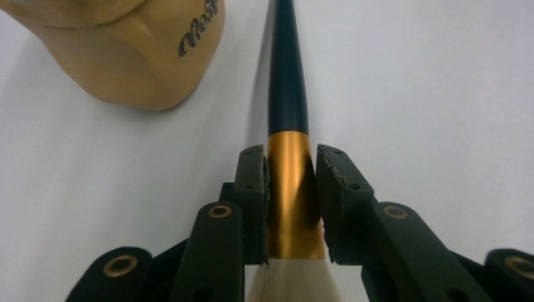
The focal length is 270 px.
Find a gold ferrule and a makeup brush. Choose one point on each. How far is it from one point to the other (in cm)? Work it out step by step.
Gold ferrule: at (295, 242), depth: about 8.1 cm
Makeup brush: at (294, 279), depth: about 7.4 cm
Gap across the image: about 0.8 cm
Depth gap = 8.1 - 7.4 = 0.7 cm
Straight-line distance = sqrt(gap across the image^2 + depth gap^2) = sqrt(0.8^2 + 0.7^2) = 1.1 cm
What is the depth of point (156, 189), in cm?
13.2
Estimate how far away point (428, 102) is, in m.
0.139
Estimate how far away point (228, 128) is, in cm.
13.7
